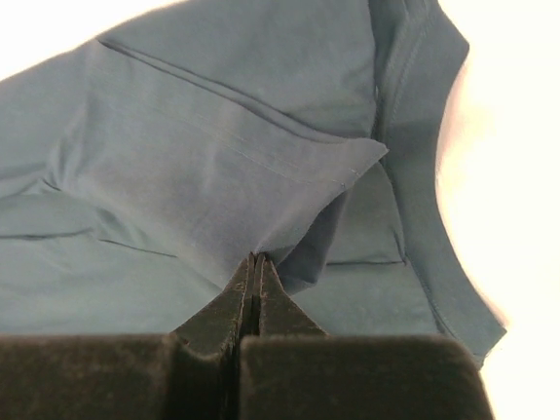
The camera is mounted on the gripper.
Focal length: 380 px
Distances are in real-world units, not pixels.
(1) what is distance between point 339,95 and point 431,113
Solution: 45 millimetres.
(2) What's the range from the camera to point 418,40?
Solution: 176 millimetres.
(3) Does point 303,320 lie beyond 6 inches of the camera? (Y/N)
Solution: N.
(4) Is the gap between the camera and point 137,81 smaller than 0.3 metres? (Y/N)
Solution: Y.
